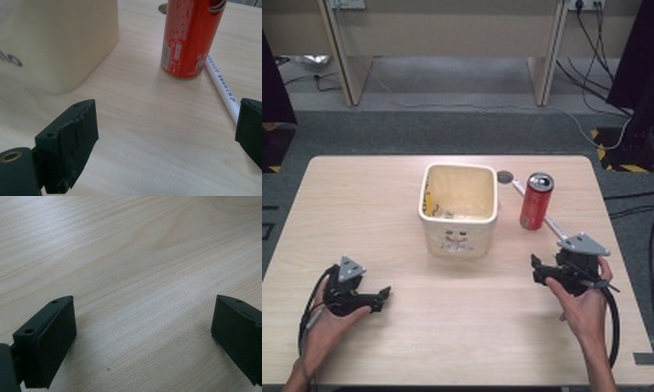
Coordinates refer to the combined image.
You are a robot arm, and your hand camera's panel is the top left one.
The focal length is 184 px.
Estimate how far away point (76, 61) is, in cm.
19.8
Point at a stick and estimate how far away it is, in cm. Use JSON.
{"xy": [223, 89], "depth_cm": 21.6}
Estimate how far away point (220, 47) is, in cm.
28.4
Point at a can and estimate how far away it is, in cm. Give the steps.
Position in the image: (189, 32)
Edge pixels: (165, 31), (213, 37)
Apparent size = sqrt((213 - 165)^2 + (37 - 31)^2) = 48 px
Real size: about 5.2 cm
Depth = focal length * real size / apparent size = 184 * 5.2 / 48 = 19.9 cm
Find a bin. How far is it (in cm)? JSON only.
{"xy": [48, 35], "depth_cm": 15.5}
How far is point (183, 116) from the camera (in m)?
0.20
